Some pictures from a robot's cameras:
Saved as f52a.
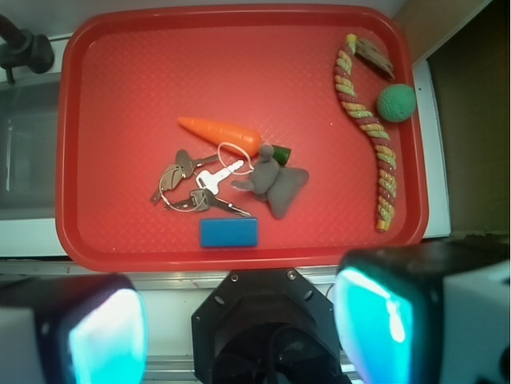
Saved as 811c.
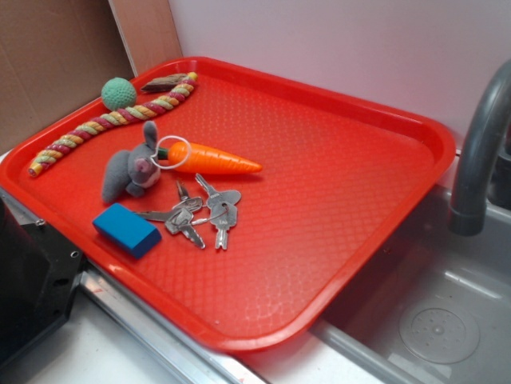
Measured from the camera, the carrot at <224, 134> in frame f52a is 30.5 cm away.
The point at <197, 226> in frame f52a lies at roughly 30.7 cm from the camera.
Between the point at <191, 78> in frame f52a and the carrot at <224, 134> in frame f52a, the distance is 8.6 cm.
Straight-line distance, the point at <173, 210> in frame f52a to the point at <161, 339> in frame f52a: 15.2 cm.
